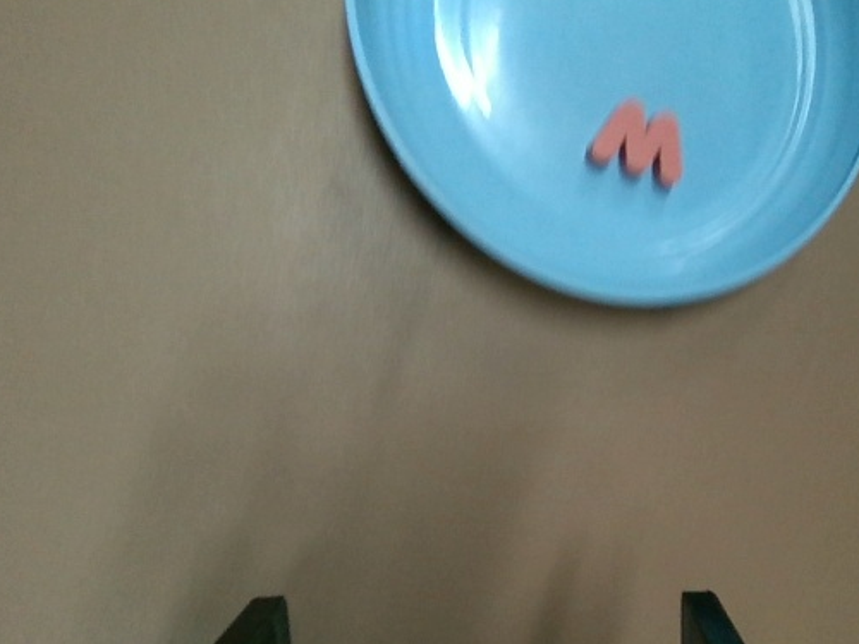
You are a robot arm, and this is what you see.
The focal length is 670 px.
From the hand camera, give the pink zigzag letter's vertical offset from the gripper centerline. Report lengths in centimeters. 12.9 up
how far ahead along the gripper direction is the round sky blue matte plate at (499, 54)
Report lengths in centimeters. 9.1
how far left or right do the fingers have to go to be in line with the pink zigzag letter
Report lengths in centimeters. 5.6 right
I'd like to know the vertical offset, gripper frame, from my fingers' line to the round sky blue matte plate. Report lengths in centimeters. 16.0 up
